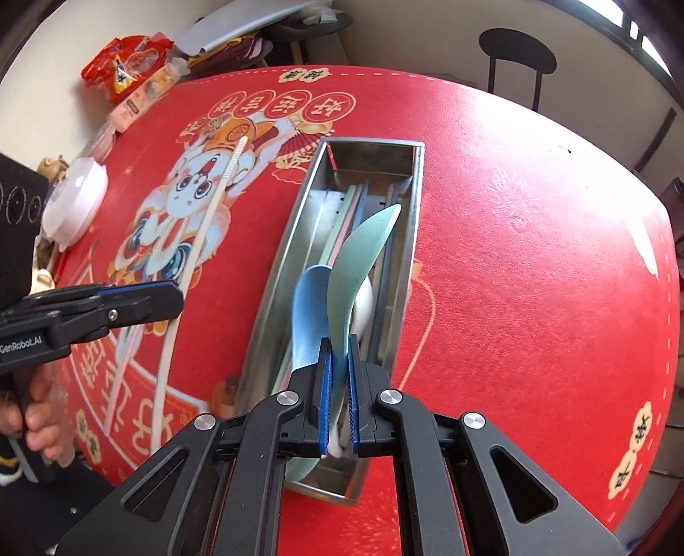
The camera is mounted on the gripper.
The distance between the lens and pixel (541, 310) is 17.5 cm.
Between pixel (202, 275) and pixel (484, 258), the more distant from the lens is pixel (202, 275).
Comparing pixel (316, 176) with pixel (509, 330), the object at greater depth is pixel (316, 176).
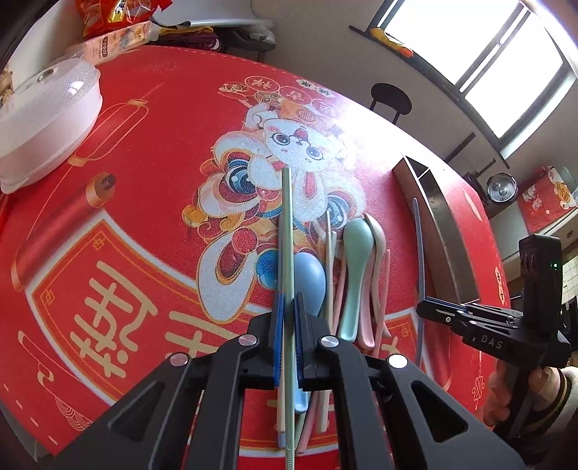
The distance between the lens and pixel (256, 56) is 85.6 cm.
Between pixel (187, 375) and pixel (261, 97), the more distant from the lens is pixel (261, 97).
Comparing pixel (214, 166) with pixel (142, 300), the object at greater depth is pixel (214, 166).
